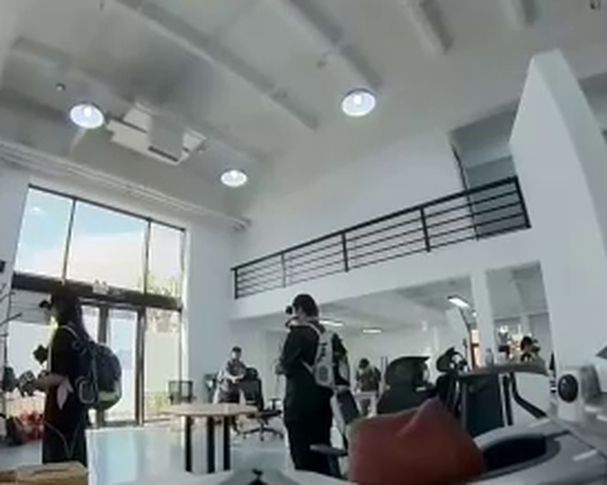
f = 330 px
<question>How much depth separates the spot at [182, 67] from the spot at [266, 215]? [cm] Round it.</question>
<answer>~256 centimetres.</answer>
<question>How much depth separates the cloth at [413, 452] from the spot at [437, 277]? [cm] Round it.</question>
<answer>~507 centimetres.</answer>
<question>How much depth separates the spot at [1, 258] from the spot at [98, 202]? [cm] Round it.</question>
<answer>~183 centimetres.</answer>
<question>Please tell me the depth of the spot at [266, 308] as seen from the camera. [cm] Round it.</question>
<answer>~735 centimetres.</answer>
<question>What's the range from the camera to the spot at [453, 211]? [cm] Round it.</question>
<answer>~530 centimetres.</answer>
<question>Compute the norm of the vector from the cloth at [413, 452] to the spot at [1, 258]. [cm] Round it.</question>
<answer>~683 centimetres.</answer>
